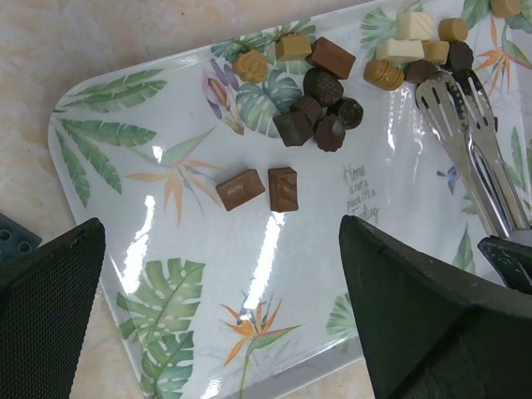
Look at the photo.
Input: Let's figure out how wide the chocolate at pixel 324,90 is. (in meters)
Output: 0.034 meters
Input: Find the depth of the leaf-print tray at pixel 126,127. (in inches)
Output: 12.1 inches
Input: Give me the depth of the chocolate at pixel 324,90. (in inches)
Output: 12.9 inches
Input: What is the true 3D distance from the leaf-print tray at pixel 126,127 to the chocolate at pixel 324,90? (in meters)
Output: 0.160 meters
